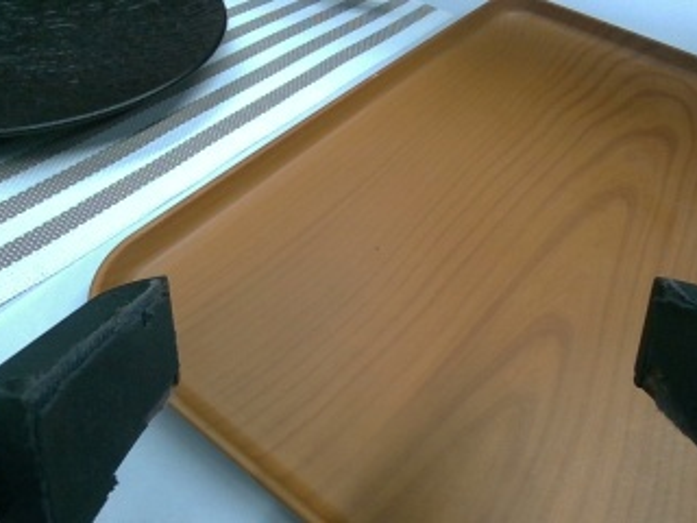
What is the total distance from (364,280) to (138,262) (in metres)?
0.085

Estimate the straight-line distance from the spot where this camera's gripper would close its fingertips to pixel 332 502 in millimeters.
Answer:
67

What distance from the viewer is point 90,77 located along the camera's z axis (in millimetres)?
246

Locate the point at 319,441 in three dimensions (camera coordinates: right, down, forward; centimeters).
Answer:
(-0.9, 5.5, 14.5)

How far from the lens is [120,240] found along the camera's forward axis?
0.192m

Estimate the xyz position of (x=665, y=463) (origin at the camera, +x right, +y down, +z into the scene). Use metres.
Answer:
(0.103, 0.065, 0.149)

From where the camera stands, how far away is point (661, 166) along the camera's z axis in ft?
0.816

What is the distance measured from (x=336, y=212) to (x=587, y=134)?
15.9 cm

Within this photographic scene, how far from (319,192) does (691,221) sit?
18.1 cm

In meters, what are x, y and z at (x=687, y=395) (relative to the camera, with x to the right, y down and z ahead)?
(0.056, 0.022, 0.076)

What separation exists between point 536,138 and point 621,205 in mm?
58

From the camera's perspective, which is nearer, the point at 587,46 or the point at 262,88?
the point at 262,88

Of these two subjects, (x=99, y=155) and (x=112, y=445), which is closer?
(x=112, y=445)

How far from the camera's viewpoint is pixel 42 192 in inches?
8.02

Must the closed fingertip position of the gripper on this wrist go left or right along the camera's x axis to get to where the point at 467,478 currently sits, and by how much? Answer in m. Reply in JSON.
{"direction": "right", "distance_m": 0.023}

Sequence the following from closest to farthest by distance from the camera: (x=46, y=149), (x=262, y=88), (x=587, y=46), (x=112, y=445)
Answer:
1. (x=112, y=445)
2. (x=46, y=149)
3. (x=262, y=88)
4. (x=587, y=46)

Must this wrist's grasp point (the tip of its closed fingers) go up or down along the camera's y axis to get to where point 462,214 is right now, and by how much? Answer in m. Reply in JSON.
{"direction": "up", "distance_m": 0.029}

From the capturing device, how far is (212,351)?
0.528ft

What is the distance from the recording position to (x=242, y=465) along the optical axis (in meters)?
0.129

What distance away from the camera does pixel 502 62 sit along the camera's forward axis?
0.306 meters

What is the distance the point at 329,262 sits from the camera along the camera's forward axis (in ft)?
0.621

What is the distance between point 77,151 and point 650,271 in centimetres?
26.4

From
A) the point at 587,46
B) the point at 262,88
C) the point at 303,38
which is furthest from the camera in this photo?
the point at 587,46

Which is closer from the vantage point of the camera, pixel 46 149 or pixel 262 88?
pixel 46 149

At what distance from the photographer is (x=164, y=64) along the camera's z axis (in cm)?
25.0

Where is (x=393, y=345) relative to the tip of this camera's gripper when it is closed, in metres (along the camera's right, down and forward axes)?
(0.003, 0.022, 0.055)

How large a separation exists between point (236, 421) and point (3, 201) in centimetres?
14.1
